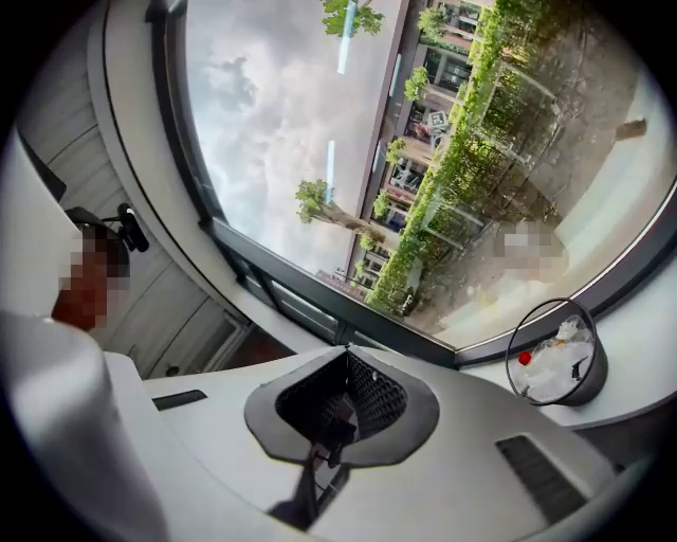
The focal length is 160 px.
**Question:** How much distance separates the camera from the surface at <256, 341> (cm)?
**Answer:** Maybe 206.7cm.

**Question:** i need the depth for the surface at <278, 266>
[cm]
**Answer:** 82.2cm.

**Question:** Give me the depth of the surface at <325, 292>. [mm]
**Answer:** 763mm, roughly.

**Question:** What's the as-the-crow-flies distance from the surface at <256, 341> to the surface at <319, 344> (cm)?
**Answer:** approx 132.7cm

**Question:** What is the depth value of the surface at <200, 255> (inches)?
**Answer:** It's roughly 45.0in from the lens.

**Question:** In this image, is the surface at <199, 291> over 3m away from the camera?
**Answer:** no

